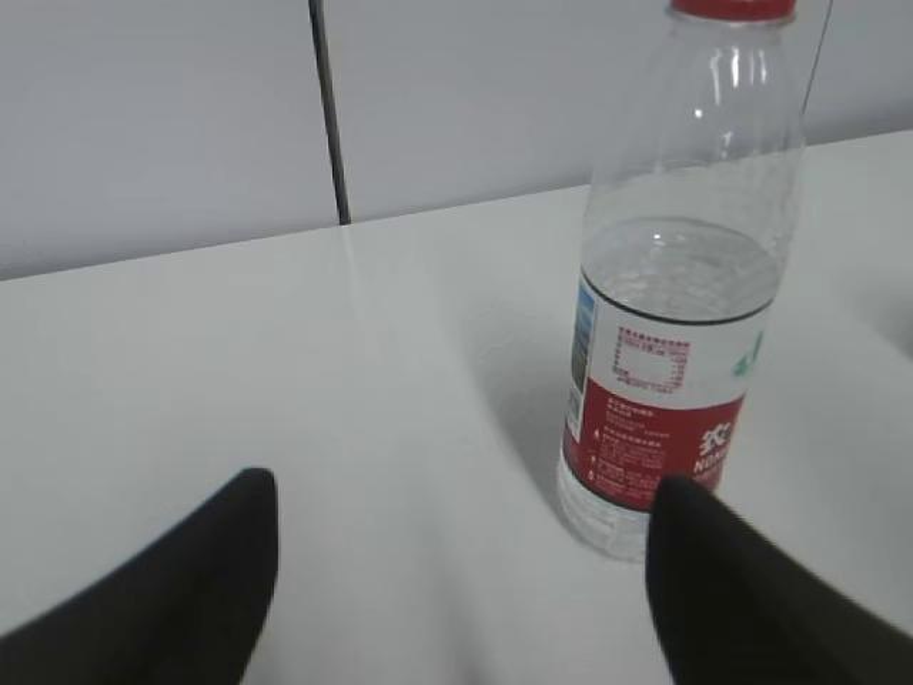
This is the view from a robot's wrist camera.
(1) How far do you have to raise or lower the gripper, in its own frame, to point straight at the bottle near x=689, y=221? Measure in cm. Reply in plain English.
Solution: Seen from the wrist camera, the bottle near x=689, y=221 sits off the gripper axis vertically, at 2.7 centimeters up.
(2) With 12 centimeters more along my pointing direction, would I still be short of the bottle near x=689, y=221?
Solution: no
(3) Lateral offset direction of the bottle near x=689, y=221 relative to the TCP: left or right? Reply in plain English.
Solution: Horizontally, the bottle near x=689, y=221 is offset from the gripper to the right.
